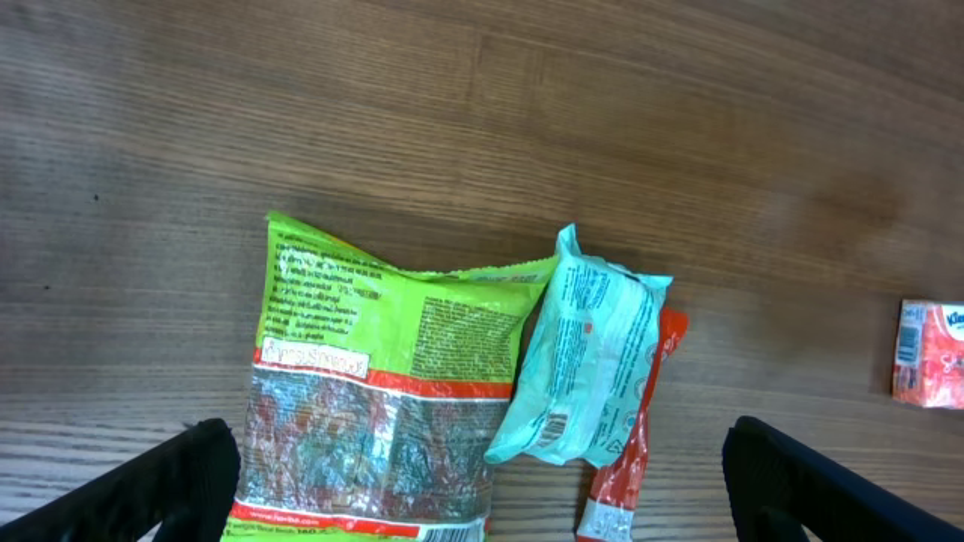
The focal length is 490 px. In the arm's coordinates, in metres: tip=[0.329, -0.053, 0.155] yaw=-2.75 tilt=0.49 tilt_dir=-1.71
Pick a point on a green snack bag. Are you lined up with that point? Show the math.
Green snack bag: at (386, 344)
Where the gripper would land: (402, 333)
Gap right in the picture ≈ -0.007 m
Gap up in the picture ≈ -0.005 m
Picture right, in the arm's axes = (cos(yaw), sin(yaw)) = (cos(-2.75), sin(-2.75)) = (-0.924, -0.382)
Picture up, in the arm's axes = (-sin(yaw), cos(yaw)) = (0.382, -0.924)
Move = gap right * picture right + gap up * picture up = -0.007 * (-0.924, -0.382) + (-0.005) * (0.382, -0.924) = (0.005, 0.007) m
Target = tip + move = (0.329, -0.053) + (0.005, 0.007) = (0.334, -0.046) m
Distance to move = sqrt(0.005^2 + 0.007^2) = 0.009 m
Lined up (within 0.02 m)? 0.009 < 0.02, so yes
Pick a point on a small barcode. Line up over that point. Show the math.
Small barcode: at (558, 420)
Where the gripper would land: (402, 333)
Gap right in the picture ≈ 0.077 m
Gap up in the picture ≈ -0.046 m
Picture right, in the arm's axes = (cos(yaw), sin(yaw)) = (cos(-2.75), sin(-2.75)) = (-0.924, -0.382)
Picture up, in the arm's axes = (-sin(yaw), cos(yaw)) = (0.382, -0.924)
Move = gap right * picture right + gap up * picture up = 0.077 * (-0.924, -0.382) + (-0.046) * (0.382, -0.924) = (-0.089, 0.013) m
Target = tip + move = (0.329, -0.053) + (-0.089, 0.013) = (0.240, -0.040) m
Distance to move = sqrt((-0.089)^2 + 0.013^2) = 0.090 m
Lined up before moving (within 0.02 m)? 0.090 >= 0.02, so no
